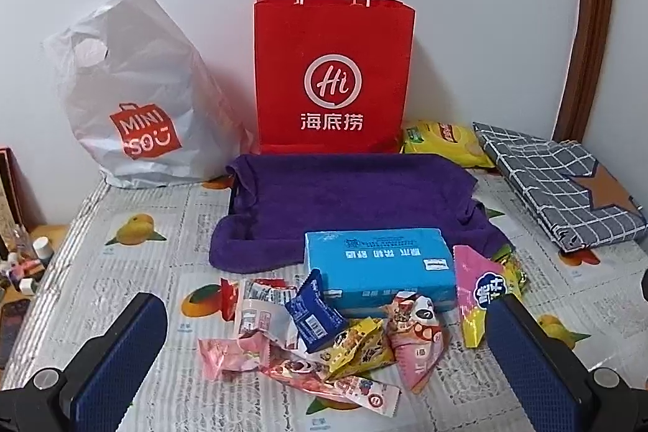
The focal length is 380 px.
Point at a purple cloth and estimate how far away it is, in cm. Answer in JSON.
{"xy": [286, 197], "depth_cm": 56.0}
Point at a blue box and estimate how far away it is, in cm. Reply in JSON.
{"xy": [362, 265], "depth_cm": 37.2}
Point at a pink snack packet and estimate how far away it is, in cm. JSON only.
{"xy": [418, 340], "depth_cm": 31.5}
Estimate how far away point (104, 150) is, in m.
0.51
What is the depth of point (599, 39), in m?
0.62
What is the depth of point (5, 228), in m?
0.65
